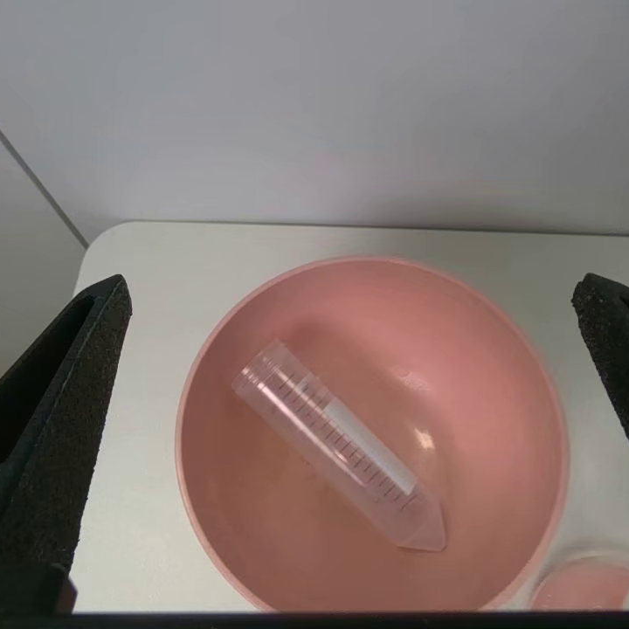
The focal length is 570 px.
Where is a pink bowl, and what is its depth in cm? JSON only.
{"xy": [406, 342], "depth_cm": 27.7}
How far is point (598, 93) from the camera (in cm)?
23.8
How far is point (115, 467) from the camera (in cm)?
29.4
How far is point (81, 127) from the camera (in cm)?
27.0
